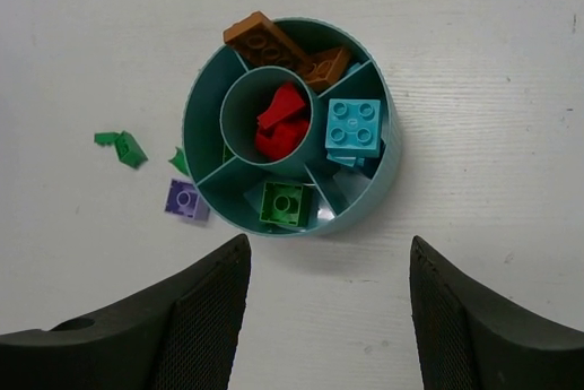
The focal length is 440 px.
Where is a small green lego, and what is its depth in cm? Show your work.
Pixel: (287, 201)
Edges: (262, 201), (310, 208)
Size in pixels = sqrt((310 - 262)^2 + (208 - 201)^2) = 49 px
Physical size ≈ 3.7 cm
Depth = focal length * physical size / size in pixels = 440 * 3.7 / 49 = 33.2 cm
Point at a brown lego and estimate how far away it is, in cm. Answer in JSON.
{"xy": [254, 37], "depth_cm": 30.1}
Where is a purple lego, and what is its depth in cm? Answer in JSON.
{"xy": [184, 202], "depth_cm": 39.7}
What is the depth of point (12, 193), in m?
0.46
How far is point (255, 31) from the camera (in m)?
0.29
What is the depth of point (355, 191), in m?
0.34
